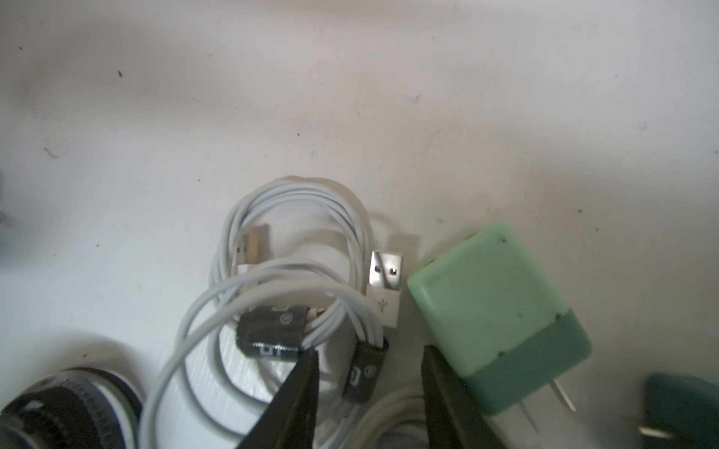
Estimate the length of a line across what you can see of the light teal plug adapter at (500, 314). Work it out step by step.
Real size: about 4.0 cm
Edges: (442, 353), (549, 283)
Apparent size = sqrt((549 - 442)^2 + (353 - 283)^2) = 128 px
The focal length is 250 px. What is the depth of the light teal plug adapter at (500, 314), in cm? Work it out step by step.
Depth = focal length * real size / apparent size = 250 * 4.0 / 128 = 7.8 cm
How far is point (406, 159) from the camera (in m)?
0.116
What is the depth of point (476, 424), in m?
0.063
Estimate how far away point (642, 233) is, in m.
0.103
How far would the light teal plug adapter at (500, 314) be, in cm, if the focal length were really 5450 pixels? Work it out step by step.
Depth = focal length * real size / apparent size = 5450 * 4.0 / 128 = 170.3 cm
